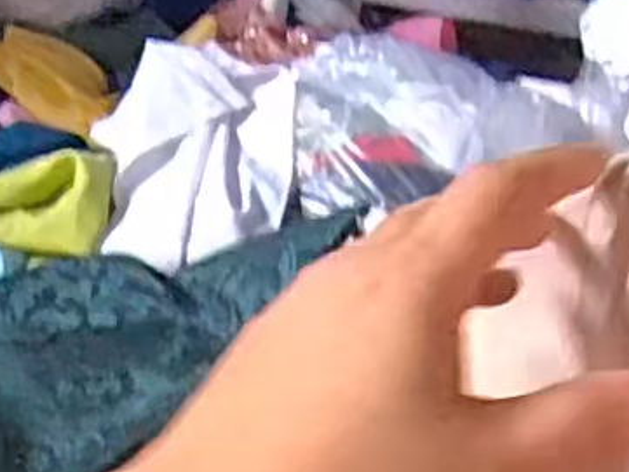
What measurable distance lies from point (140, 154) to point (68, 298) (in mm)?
210

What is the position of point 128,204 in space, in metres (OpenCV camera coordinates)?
(-0.152, -0.025, 0.870)

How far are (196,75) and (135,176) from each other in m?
0.12

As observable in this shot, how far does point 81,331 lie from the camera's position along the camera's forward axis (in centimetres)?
71.5

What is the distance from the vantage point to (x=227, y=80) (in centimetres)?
98.6

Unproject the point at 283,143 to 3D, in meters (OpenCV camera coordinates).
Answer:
(-0.027, -0.079, 0.920)

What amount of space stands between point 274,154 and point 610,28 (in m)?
0.36

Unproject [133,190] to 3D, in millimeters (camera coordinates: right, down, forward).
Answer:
(-149, -37, 880)

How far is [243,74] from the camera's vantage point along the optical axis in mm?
1020

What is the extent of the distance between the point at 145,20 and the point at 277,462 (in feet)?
3.75

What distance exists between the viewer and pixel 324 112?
924 mm

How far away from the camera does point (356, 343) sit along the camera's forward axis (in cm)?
26.2

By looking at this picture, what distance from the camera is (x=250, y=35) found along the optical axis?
3.590 ft

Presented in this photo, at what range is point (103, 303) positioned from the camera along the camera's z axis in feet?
2.39

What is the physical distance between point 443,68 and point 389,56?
0.05 metres

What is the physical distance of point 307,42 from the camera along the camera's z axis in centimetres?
109.2

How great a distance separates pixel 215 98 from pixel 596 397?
0.72 metres

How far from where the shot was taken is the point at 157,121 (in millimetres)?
898
